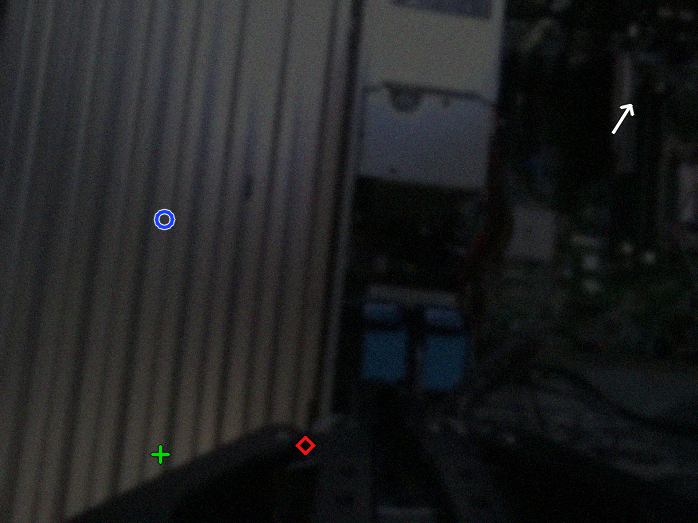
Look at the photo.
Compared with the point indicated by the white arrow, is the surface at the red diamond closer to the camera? Yes
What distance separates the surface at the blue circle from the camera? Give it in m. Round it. 0.35 metres
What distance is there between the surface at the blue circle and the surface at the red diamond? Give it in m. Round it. 0.30 metres
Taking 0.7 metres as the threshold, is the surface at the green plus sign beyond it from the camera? No
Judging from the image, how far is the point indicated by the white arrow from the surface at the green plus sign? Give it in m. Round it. 0.43 metres
